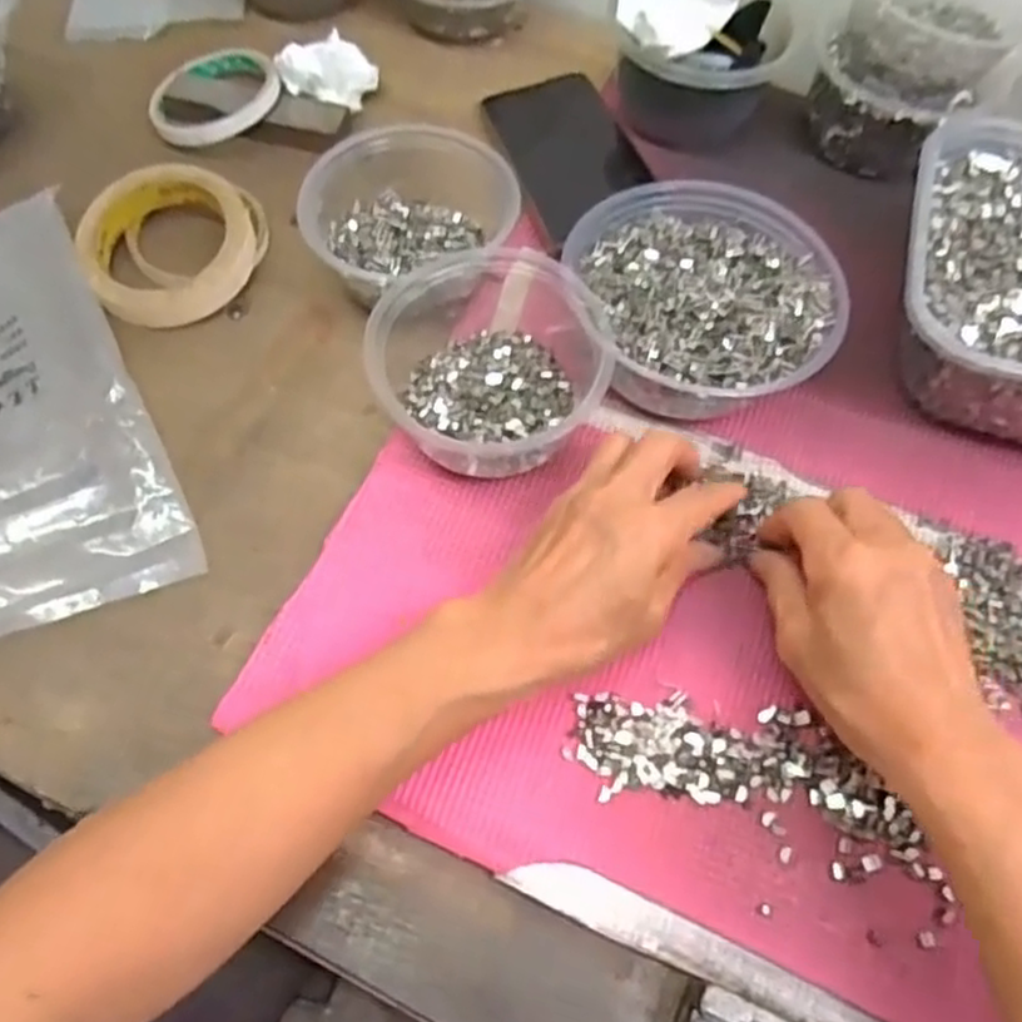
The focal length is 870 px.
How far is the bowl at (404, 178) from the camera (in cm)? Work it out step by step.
Endpoints: (308, 246), (500, 154)
Actual size ≈ 12.0 cm
Apparent size = √((500 - 308)² + (246 - 154)²) = 213 px
Distance = focal length · actual size / apparent size = 870 · 12.0 / 213 = 49.0 cm
